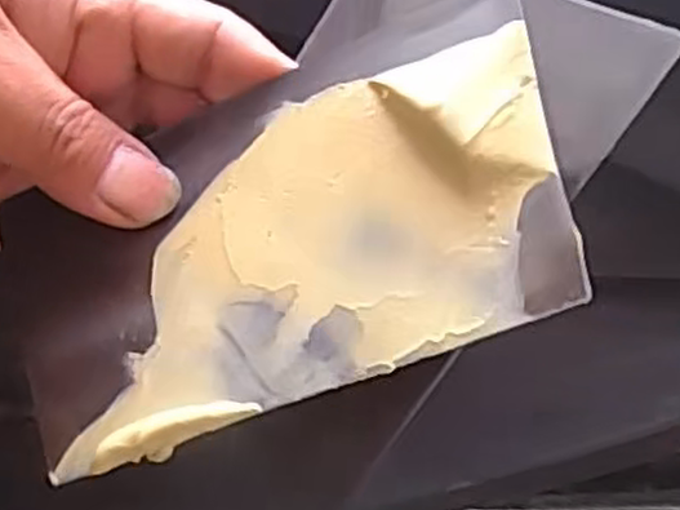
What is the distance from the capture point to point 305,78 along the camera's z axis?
0.731 feet

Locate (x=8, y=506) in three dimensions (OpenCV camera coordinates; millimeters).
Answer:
(-146, 111, 401)

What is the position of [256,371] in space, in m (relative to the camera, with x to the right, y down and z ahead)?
(-0.019, 0.026, 0.210)

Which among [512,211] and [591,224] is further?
[591,224]

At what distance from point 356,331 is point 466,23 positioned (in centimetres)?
7.4

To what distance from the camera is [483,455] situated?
0.388 meters

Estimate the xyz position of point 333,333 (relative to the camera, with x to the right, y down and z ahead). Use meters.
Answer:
(-0.002, 0.017, 0.207)

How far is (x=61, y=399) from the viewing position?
220mm

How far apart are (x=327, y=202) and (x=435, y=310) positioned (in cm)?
3.5

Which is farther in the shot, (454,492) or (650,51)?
(454,492)

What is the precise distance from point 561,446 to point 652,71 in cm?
22.2

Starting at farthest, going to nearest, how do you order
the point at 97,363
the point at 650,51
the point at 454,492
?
the point at 454,492 → the point at 97,363 → the point at 650,51

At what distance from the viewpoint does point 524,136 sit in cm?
20.4

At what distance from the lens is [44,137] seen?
0.202 metres

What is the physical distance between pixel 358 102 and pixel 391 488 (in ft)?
0.709

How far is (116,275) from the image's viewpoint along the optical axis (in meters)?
0.222

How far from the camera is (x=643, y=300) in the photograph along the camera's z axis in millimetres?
370

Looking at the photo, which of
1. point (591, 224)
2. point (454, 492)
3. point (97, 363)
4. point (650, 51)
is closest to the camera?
point (650, 51)

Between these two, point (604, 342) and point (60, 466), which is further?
point (604, 342)

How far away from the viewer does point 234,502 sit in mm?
391

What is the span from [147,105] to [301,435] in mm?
183

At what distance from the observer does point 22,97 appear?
0.198 metres

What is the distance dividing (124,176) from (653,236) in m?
0.211
